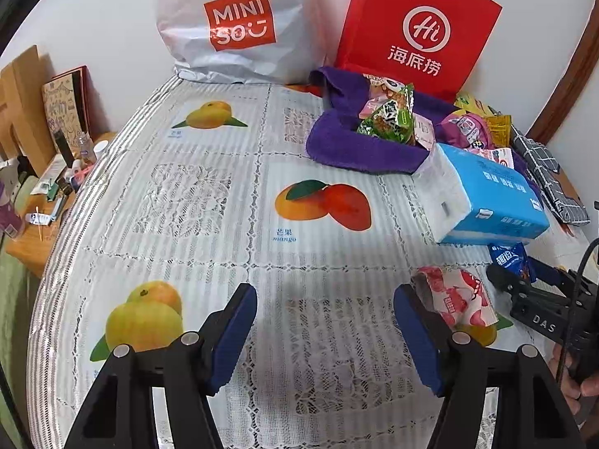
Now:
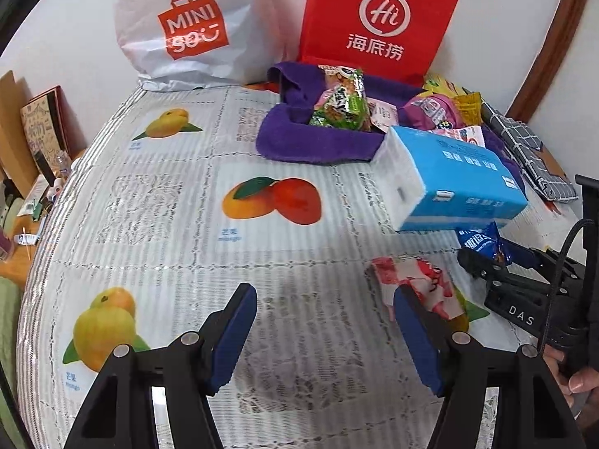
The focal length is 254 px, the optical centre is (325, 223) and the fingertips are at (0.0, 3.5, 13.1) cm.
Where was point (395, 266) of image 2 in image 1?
[442, 275]
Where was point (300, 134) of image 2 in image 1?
[349, 141]
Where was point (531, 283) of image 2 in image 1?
[552, 297]
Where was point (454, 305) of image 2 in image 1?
[490, 313]
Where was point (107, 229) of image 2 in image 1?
[147, 218]
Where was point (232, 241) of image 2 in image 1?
[288, 242]
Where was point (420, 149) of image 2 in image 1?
[464, 168]
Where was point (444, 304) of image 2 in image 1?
[482, 312]
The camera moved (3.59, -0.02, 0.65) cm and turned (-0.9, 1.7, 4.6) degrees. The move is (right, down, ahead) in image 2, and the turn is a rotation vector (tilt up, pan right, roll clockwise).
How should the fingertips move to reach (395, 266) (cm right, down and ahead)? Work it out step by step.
Match in image 1: (442, 275)
Lens distortion: too large to triangulate
Depth by eye ≈ 16.1 cm
Right of the camera ≈ 4.6 cm
Down from the camera ≈ 2.8 cm
From the fingertips = (right, down, depth) − fingertips = (4.6, 2.8, 16.1) − (0.0, 3.5, 13.1) = (4.6, -0.7, 3.0) cm
If I closed now, would that point be between the fingertips? no
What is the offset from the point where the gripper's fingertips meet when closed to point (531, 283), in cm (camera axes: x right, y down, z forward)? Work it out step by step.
Match in image 1: (552, 297)
Lens distortion: too large to triangulate
Depth by eye ≈ 13.4 cm
Right of the camera ≈ 14.9 cm
Down from the camera ≈ 4.4 cm
From the fingertips = (right, down, depth) − fingertips = (14.9, 4.4, 13.4) − (0.0, 3.5, 13.1) = (14.9, 0.9, 0.3) cm
If I closed now, would that point be between the fingertips? no
